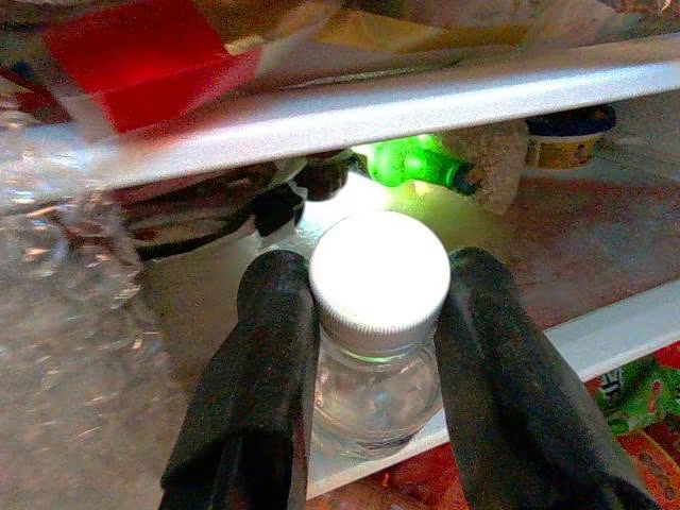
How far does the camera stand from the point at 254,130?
0.344 ft

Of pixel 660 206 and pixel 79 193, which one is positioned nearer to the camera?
pixel 79 193

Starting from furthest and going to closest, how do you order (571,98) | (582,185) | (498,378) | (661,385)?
1. (582,185)
2. (661,385)
3. (571,98)
4. (498,378)

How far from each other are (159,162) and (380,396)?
0.267ft

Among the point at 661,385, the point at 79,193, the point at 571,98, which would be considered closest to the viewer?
the point at 79,193

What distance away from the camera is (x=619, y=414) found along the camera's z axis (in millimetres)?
329

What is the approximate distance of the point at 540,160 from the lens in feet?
1.514

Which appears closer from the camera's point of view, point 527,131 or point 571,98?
point 571,98

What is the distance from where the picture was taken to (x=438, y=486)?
329mm

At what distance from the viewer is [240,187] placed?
336mm

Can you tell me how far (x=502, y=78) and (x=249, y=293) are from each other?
4.03 inches

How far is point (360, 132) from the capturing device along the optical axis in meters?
0.115

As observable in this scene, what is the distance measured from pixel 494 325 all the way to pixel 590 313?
0.223 meters

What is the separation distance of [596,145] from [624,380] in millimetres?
287

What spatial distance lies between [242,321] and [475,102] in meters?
0.095

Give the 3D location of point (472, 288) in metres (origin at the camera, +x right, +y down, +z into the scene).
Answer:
(0.024, 0.007, 0.080)

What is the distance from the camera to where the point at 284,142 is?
108 mm

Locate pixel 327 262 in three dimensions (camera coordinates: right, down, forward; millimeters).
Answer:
(-3, 3, 88)

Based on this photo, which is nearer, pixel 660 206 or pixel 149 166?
pixel 149 166

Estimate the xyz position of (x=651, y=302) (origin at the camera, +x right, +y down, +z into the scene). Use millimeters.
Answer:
(184, 33, 256)

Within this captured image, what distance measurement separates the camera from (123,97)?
3.28 inches

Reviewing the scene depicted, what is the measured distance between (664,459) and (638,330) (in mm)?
201

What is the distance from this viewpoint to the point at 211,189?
329mm
